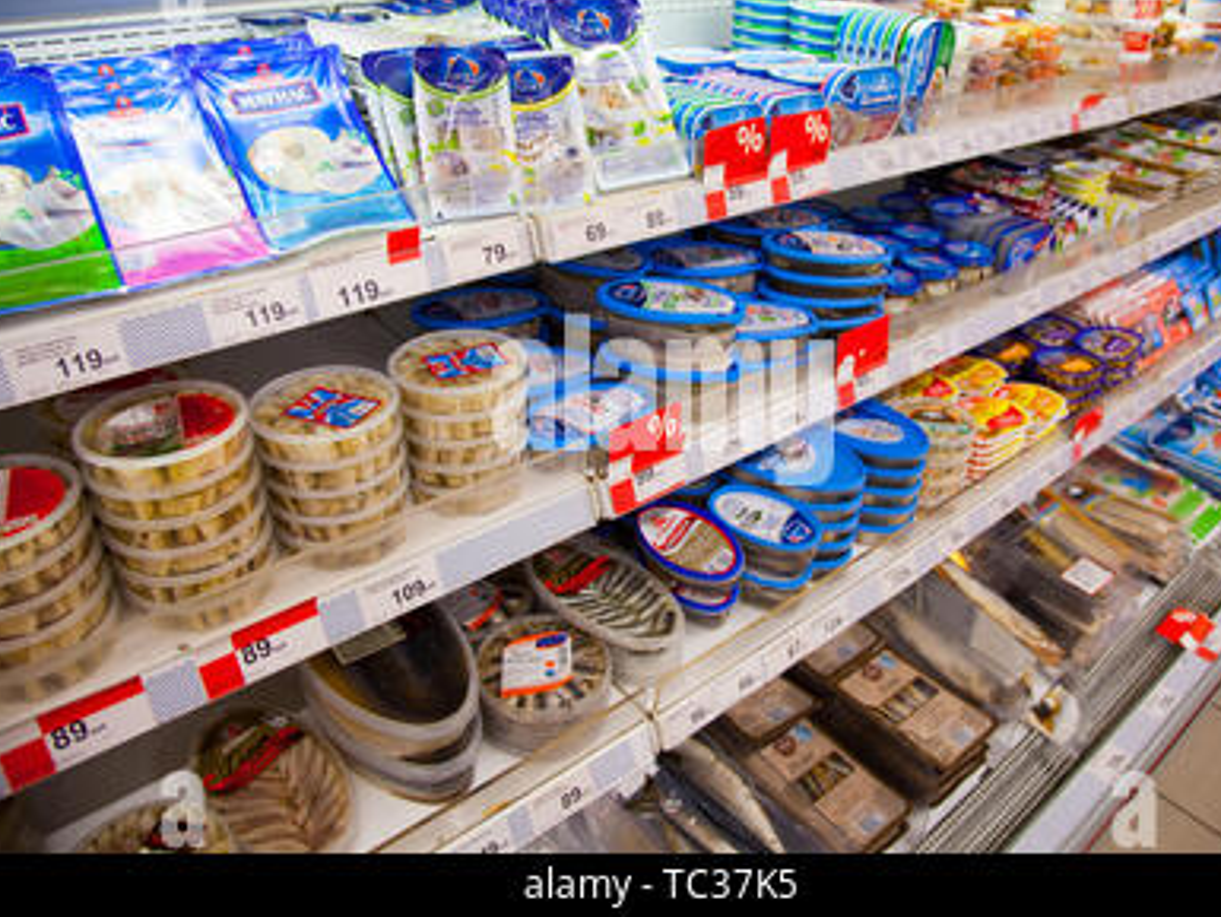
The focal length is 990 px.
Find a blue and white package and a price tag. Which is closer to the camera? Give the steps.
Blue and white package: at (299, 147), depth ≈ 76.5 cm
Price tag: at (68, 363), depth ≈ 64.4 cm
Depths: 64.4 < 76.5
Closer to the camera: price tag
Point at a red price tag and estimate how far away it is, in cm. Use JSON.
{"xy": [645, 458], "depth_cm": 95.1}
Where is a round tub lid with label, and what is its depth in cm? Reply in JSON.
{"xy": [670, 303], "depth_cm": 103.0}
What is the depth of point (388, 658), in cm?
96.5
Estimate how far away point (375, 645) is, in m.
0.972
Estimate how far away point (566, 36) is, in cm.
88.9
